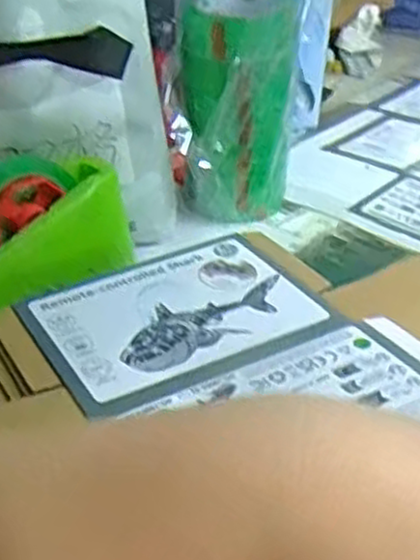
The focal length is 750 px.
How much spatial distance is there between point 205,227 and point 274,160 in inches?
3.84

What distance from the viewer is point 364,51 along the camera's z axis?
1186mm

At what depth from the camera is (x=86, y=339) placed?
0.512 metres

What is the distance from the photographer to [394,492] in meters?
0.148

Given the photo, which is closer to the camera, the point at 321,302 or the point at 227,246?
the point at 321,302

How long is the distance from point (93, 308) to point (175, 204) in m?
0.249

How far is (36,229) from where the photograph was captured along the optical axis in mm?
609

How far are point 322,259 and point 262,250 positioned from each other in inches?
5.16

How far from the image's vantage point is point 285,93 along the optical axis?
0.720 metres

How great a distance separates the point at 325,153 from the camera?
0.928 m

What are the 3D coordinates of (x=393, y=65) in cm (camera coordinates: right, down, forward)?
(28.8, -33.4, 126.6)

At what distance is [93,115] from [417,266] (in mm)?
291

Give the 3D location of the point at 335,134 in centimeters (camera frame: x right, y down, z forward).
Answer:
(15.4, -17.7, 97.8)

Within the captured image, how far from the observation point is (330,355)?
0.491 meters

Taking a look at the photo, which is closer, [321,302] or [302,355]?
[302,355]

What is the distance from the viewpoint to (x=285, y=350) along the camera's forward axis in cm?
49.9

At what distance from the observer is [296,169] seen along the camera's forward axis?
87.5 cm

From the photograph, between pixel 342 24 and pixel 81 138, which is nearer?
pixel 81 138

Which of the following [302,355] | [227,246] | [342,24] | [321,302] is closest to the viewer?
[302,355]

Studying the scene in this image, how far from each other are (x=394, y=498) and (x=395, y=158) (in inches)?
31.77

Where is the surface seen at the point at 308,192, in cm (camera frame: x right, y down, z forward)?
(10.4, -9.1, 83.2)

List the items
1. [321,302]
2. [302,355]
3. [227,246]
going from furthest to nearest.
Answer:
[227,246] > [321,302] > [302,355]

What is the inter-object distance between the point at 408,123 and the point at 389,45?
29.8 centimetres
